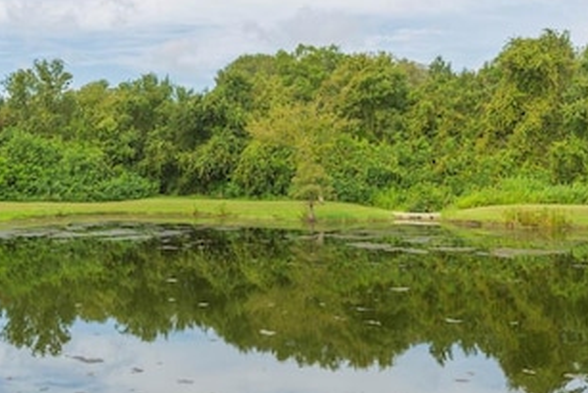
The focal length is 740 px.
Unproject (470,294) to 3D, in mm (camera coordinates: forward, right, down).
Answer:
(19016, 4259, 2391)

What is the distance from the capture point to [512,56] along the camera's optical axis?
4953 cm

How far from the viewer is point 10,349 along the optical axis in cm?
1303

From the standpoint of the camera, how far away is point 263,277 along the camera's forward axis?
21.8 meters

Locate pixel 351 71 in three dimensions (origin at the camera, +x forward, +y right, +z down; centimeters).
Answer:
(5600, 416, -935)

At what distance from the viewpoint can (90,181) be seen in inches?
1891

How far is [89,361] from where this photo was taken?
12.5 meters

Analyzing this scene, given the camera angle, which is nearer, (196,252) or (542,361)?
(542,361)

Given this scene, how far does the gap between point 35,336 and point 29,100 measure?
2299 inches

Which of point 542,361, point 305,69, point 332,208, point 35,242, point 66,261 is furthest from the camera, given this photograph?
point 305,69

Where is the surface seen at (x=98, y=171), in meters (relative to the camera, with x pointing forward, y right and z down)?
(48.72, -13.27, -1.68)

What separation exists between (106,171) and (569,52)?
32069mm

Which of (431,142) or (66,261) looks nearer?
(66,261)

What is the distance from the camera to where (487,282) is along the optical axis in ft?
68.0

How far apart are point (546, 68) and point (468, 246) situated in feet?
81.0

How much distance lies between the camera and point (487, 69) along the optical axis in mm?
60095

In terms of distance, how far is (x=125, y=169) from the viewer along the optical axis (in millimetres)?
51008

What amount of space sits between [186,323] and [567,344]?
741 cm

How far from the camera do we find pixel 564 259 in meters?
25.5

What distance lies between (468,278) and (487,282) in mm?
674

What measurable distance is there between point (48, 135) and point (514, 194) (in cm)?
3707

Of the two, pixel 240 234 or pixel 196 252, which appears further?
pixel 240 234

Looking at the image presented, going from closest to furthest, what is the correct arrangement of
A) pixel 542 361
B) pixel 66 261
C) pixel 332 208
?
pixel 542 361, pixel 66 261, pixel 332 208
